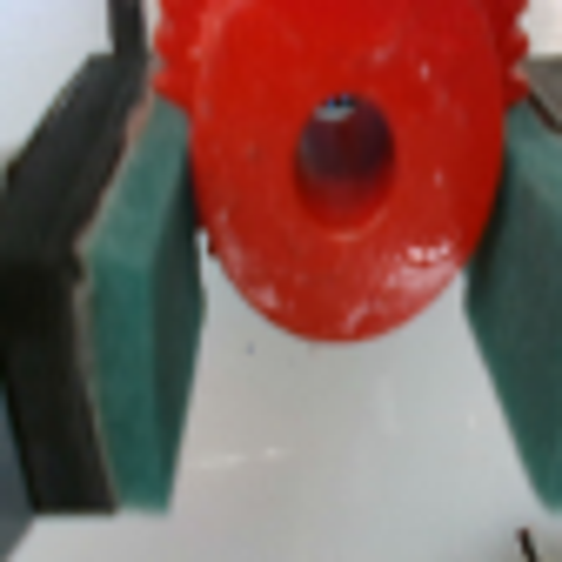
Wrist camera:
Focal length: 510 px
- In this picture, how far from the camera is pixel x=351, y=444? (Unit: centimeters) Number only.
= 33.9
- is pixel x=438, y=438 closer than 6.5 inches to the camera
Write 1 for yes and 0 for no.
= 0
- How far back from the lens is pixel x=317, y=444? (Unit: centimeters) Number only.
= 33.8
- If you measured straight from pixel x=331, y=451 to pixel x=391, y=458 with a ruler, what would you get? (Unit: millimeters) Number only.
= 44
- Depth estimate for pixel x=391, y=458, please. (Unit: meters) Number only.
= 0.342
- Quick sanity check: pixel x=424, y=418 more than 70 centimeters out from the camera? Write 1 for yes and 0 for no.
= 0
